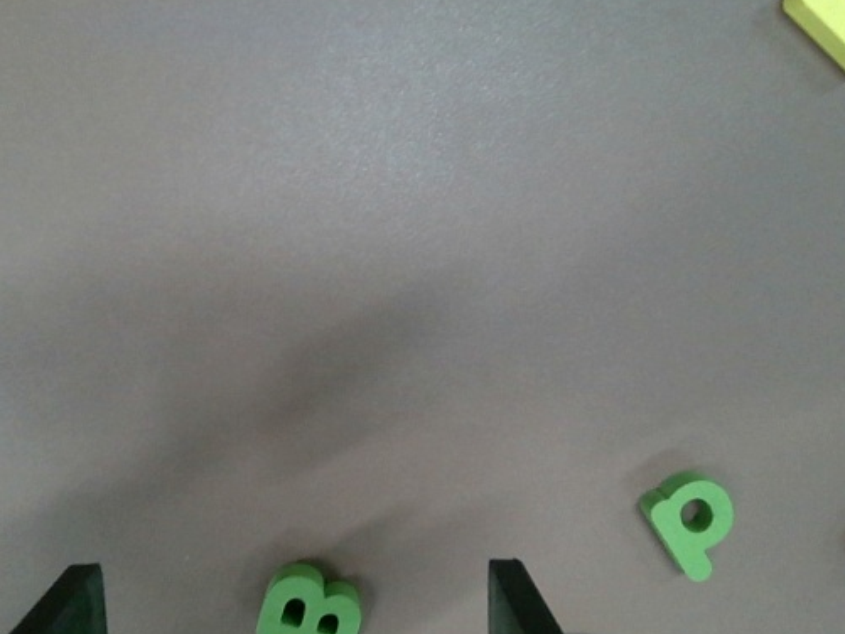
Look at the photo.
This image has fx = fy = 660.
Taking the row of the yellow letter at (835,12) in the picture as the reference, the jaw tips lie below it.
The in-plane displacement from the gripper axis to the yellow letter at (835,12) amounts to 150 mm to the right and 147 mm up.
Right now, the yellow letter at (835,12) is 213 mm from the gripper tips.
